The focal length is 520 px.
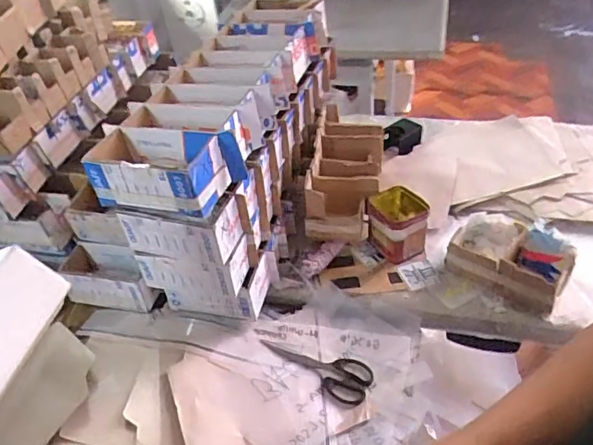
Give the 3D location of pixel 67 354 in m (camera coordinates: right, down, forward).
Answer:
(-0.352, 0.203, 0.794)

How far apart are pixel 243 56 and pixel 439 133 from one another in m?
0.51

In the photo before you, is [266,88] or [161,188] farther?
[266,88]

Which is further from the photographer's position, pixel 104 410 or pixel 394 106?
pixel 394 106

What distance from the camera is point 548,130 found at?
1.09 m

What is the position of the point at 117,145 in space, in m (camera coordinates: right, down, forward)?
(-0.246, -0.106, 0.709)

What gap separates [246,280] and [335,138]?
1.266 feet

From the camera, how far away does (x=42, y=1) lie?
3.333 ft

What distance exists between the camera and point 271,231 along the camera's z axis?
34.41 inches

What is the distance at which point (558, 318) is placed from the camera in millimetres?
792

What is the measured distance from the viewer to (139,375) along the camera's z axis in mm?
781

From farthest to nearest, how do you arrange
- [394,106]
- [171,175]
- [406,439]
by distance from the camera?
[394,106], [406,439], [171,175]

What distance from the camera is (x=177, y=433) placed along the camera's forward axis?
2.309 ft

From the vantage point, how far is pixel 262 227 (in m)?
0.84

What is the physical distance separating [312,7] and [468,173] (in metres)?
0.46

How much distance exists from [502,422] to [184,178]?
0.42m

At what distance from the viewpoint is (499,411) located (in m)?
0.42

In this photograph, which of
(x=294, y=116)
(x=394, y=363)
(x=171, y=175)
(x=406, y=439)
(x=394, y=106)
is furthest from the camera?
(x=394, y=106)

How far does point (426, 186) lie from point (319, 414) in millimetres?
516

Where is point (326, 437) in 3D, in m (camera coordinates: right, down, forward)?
(0.042, 0.298, 0.715)

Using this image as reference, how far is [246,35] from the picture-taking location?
0.96m

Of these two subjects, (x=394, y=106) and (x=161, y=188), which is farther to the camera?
(x=394, y=106)
